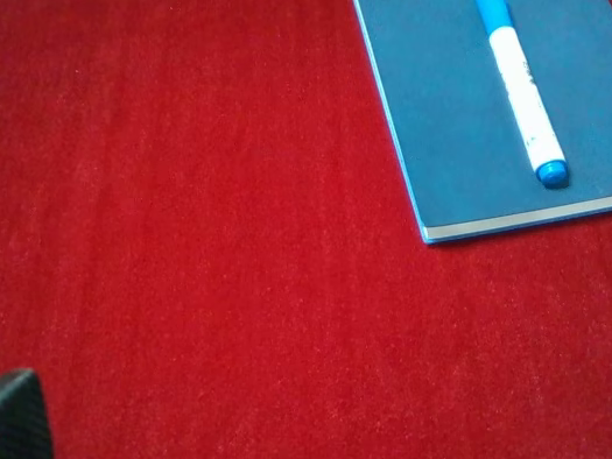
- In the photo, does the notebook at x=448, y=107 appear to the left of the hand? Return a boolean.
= false
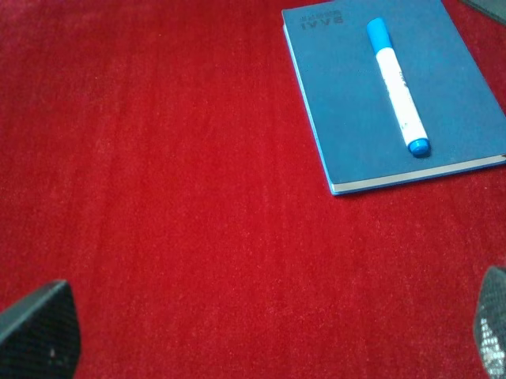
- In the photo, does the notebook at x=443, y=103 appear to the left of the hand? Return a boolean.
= false
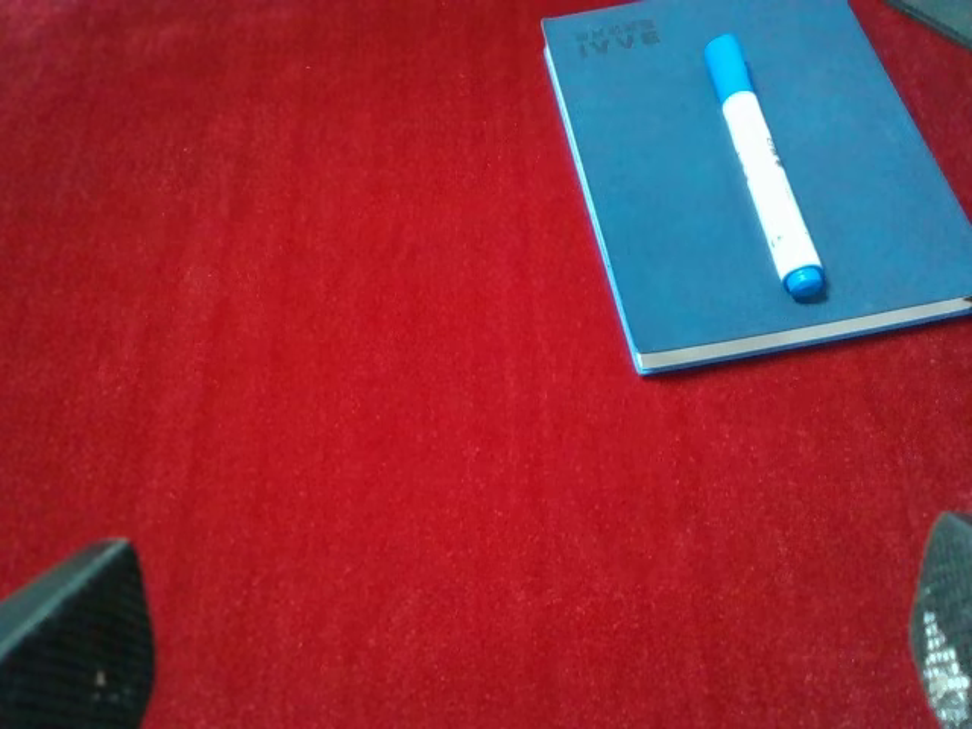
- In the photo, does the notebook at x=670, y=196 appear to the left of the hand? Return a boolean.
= false
